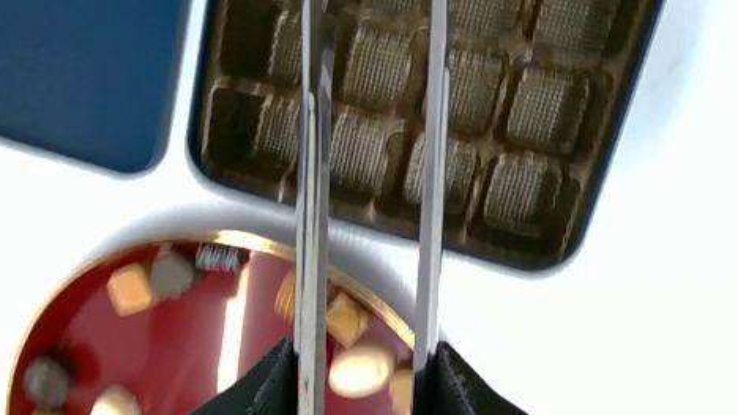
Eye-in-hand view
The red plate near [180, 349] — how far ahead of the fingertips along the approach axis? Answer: Roughly 122 mm ahead of the tips.
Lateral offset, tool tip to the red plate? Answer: 114 mm to the left, approximately.
